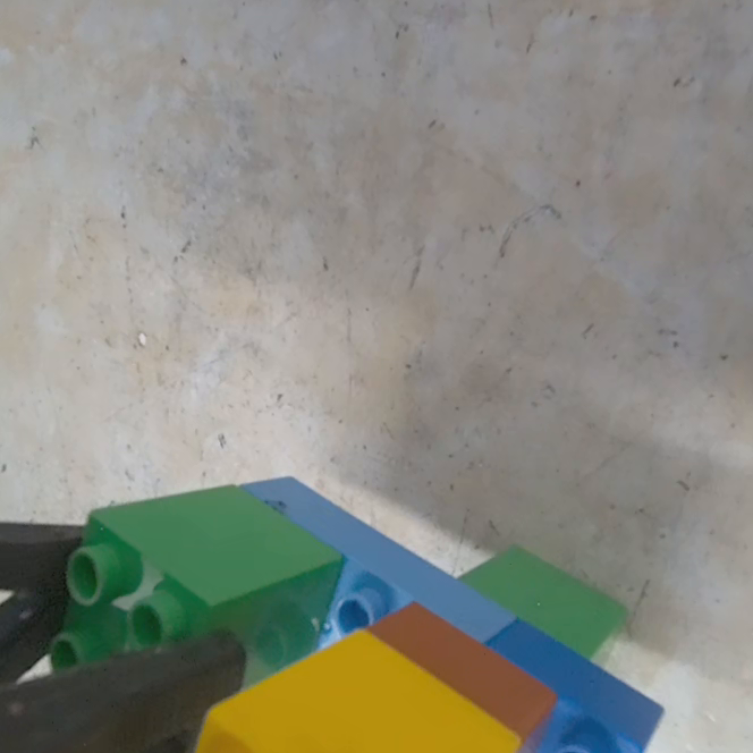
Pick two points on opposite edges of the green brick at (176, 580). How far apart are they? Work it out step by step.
True span ~ 4.6 cm
Opposite edges: (67, 573), (333, 590)
Span in the image = sqrt((333 - 67)**2 + (590 - 573)**2) = 267 px
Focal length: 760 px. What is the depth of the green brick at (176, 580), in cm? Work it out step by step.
Distance from the camera = focal length * true span / span in the image = 760 * 4.6 / 267 = 13.1 cm
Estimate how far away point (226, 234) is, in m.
0.240
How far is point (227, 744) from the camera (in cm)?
8.8
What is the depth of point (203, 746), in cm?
9.0
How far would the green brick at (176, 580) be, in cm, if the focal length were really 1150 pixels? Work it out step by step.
Distance from the camera = focal length * true span / span in the image = 1150 * 4.6 / 267 = 19.8 cm
